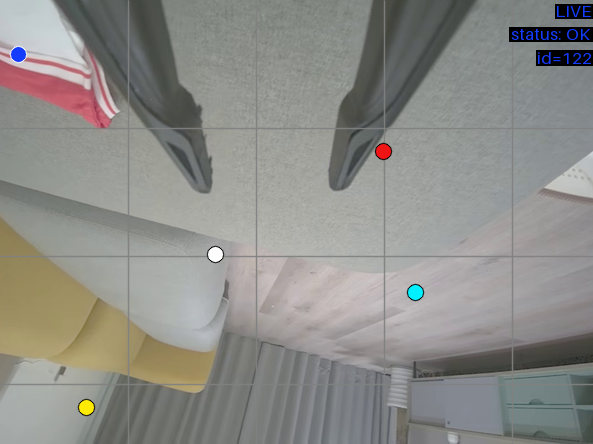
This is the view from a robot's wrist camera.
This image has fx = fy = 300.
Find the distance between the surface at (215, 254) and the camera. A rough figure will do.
34 in

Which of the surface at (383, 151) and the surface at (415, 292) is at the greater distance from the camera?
the surface at (415, 292)

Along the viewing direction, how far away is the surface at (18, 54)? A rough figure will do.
8 in

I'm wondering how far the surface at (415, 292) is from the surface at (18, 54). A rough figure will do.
61 in

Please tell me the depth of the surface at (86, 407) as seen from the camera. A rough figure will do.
98 in

